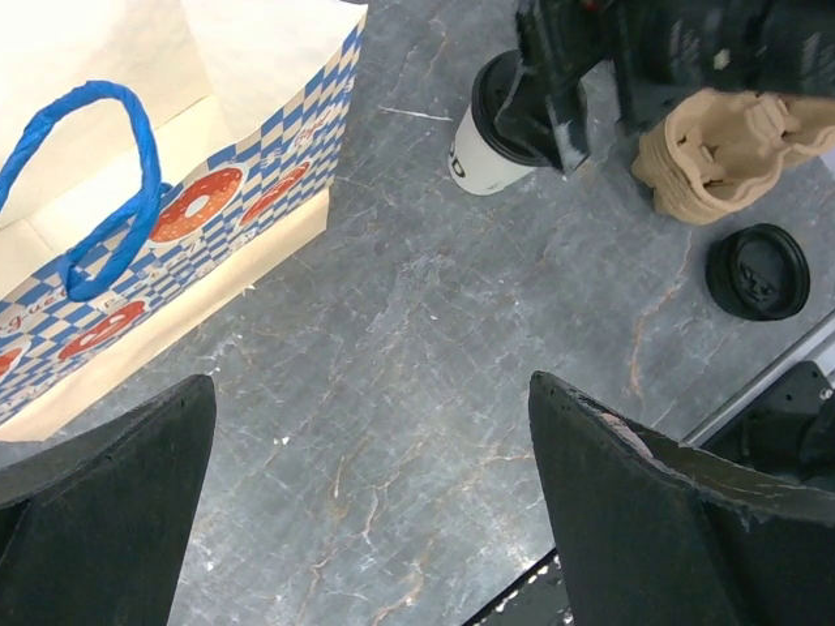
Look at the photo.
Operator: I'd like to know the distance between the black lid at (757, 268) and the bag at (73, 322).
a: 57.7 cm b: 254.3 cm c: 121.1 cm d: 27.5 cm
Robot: a
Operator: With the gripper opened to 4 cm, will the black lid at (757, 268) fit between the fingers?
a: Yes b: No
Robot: b
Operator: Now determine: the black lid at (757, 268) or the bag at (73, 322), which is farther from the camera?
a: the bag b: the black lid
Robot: b
